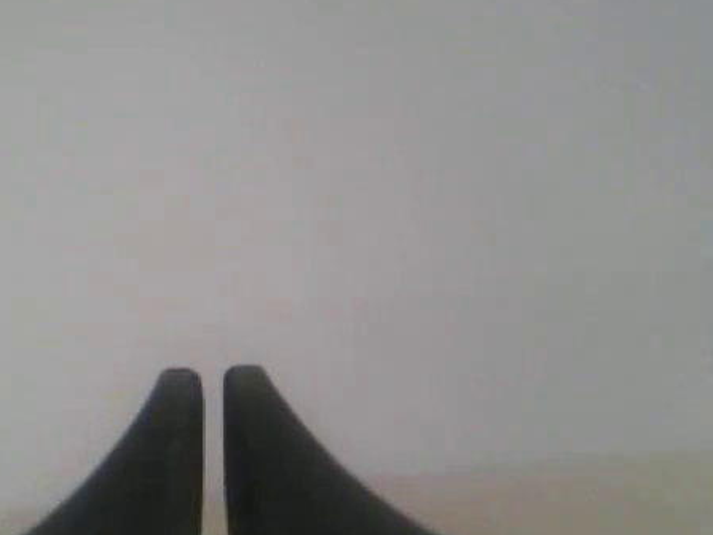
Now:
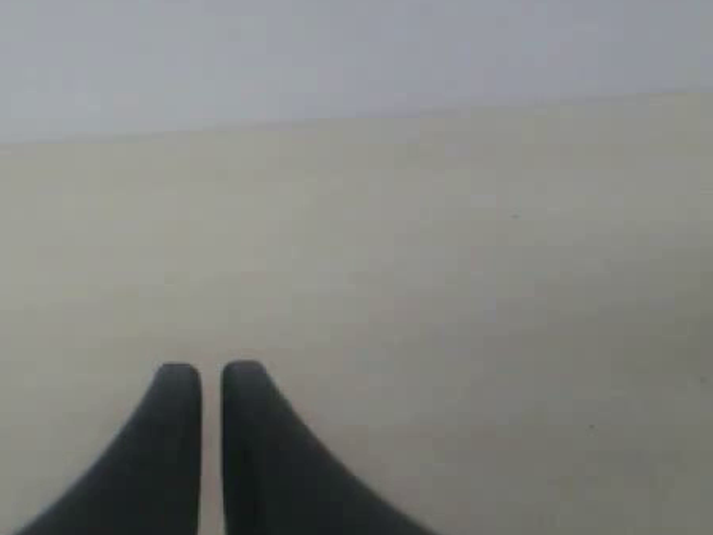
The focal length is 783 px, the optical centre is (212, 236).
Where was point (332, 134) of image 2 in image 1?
hidden
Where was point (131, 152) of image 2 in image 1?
hidden
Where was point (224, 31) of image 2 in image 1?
hidden
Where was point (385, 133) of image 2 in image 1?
[423, 507]
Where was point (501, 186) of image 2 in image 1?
out of view
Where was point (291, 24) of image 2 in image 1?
[322, 401]
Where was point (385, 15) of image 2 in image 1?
[409, 392]
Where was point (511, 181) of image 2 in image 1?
out of view
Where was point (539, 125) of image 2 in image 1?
[576, 499]
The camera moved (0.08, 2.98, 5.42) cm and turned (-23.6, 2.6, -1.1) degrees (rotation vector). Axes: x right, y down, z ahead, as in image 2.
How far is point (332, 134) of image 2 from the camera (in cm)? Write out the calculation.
In image 1: hidden, so can't triangulate
Depth ≈ 66.2 cm
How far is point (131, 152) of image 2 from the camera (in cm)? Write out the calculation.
In image 1: hidden, so can't triangulate
Depth ≈ 68.0 cm
